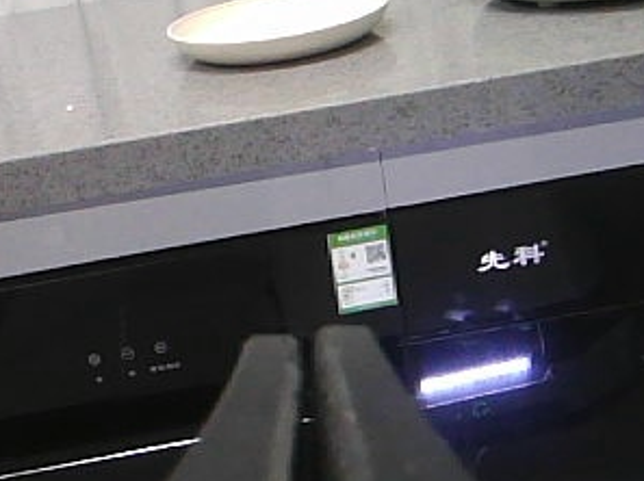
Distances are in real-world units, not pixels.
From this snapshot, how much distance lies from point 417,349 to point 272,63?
257 millimetres

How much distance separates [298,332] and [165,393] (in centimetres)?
11.0

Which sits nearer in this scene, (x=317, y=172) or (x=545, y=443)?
(x=317, y=172)

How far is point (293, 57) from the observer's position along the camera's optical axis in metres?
0.86

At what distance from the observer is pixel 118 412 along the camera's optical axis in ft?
2.73

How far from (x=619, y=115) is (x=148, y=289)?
0.36m

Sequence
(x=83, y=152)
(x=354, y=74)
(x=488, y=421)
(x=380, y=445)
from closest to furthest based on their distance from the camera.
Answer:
(x=380, y=445)
(x=83, y=152)
(x=354, y=74)
(x=488, y=421)

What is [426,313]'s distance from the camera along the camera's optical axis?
0.83 meters

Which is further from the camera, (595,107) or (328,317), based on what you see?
(328,317)

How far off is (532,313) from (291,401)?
2.469 ft

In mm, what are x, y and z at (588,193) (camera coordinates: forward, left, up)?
(801, -197, 34)

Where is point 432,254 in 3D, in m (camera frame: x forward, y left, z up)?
(0.808, -0.082, -0.011)

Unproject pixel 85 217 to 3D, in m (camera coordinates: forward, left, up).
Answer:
(0.764, 0.168, 0.016)

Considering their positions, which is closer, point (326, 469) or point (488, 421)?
point (326, 469)

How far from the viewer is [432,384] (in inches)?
33.46

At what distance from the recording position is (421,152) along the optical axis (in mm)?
772

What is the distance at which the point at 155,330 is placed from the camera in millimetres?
807

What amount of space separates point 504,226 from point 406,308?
3.79 inches

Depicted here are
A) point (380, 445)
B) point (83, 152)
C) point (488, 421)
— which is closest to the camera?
point (380, 445)

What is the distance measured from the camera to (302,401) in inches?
4.11

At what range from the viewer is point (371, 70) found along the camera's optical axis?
0.81 metres

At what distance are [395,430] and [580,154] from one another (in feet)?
2.35

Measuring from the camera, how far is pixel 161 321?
0.81 metres
